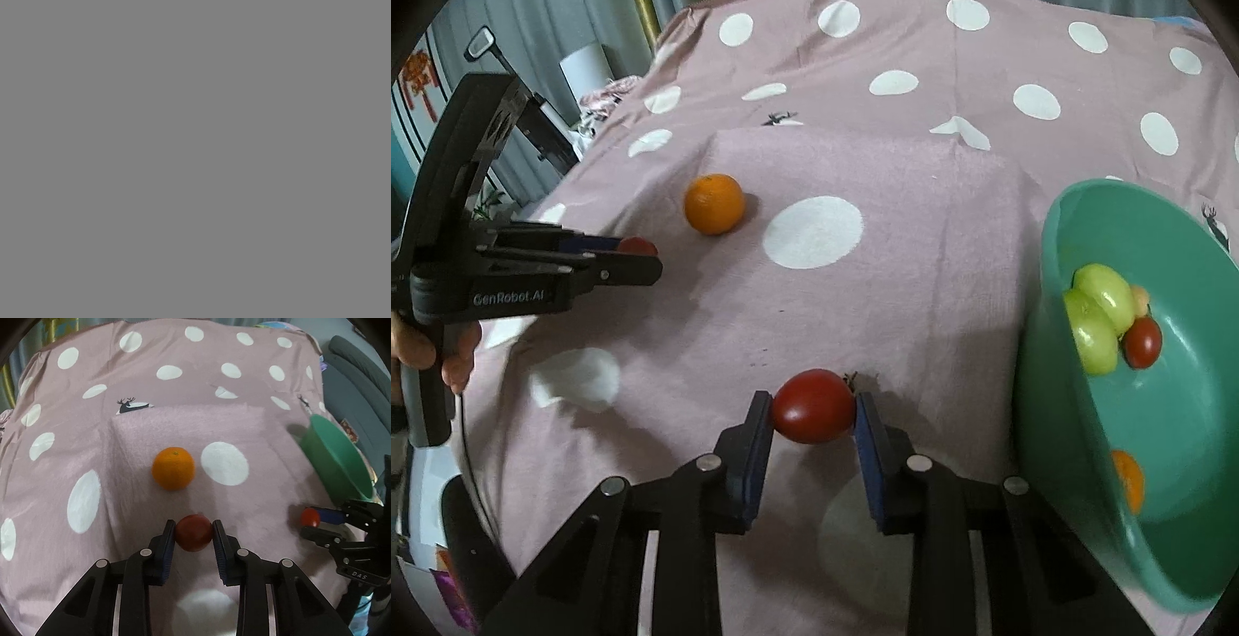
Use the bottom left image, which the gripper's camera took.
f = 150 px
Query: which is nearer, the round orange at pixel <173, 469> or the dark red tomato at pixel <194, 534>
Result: the dark red tomato
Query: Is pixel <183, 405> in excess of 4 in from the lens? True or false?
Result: true
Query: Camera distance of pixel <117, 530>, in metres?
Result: 0.12 m
